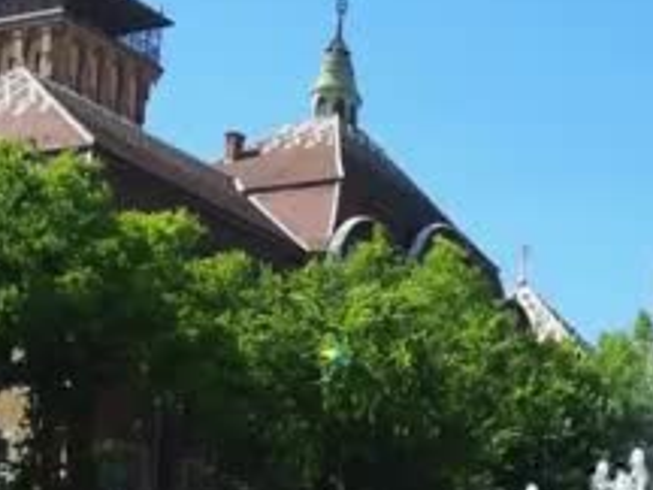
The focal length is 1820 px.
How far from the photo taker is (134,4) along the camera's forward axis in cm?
7630

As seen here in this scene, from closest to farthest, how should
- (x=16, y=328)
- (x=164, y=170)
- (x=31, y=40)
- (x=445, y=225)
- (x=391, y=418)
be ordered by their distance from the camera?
(x=16, y=328), (x=391, y=418), (x=164, y=170), (x=445, y=225), (x=31, y=40)

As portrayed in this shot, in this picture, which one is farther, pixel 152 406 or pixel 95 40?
pixel 95 40

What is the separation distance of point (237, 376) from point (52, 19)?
40.9 metres

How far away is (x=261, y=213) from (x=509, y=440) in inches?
496

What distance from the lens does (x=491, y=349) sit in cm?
4103

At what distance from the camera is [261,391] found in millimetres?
35258

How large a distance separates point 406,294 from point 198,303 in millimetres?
7138

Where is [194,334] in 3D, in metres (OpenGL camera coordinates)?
(-2.34, -1.61, -33.17)

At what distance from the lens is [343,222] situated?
1996 inches

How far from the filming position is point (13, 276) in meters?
31.5

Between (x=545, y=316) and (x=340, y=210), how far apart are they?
1167cm

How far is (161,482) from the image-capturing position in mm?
40819

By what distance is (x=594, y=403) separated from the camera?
140 ft

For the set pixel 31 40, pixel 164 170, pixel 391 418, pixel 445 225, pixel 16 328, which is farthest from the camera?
pixel 31 40

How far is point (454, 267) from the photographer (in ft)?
144

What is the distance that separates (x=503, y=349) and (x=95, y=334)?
12922mm

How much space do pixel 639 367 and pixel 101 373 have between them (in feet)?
55.0

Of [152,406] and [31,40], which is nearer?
[152,406]

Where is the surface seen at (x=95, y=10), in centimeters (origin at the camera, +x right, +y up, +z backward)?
(-922, 943, -7547)

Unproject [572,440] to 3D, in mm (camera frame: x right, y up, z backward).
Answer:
(5761, -4585, -42268)

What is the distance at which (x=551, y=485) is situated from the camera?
41.8m
